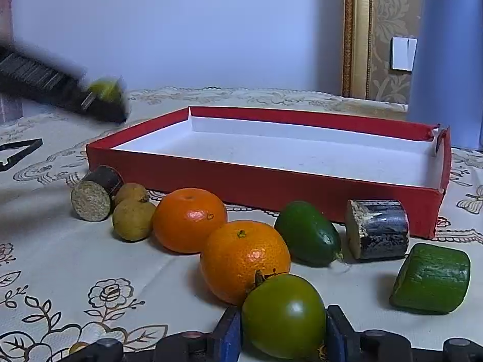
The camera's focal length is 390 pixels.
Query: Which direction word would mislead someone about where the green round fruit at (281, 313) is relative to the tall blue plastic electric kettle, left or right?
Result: right
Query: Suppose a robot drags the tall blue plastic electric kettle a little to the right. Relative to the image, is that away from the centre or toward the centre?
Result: away from the centre
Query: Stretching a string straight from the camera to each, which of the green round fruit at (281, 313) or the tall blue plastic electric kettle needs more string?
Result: the tall blue plastic electric kettle
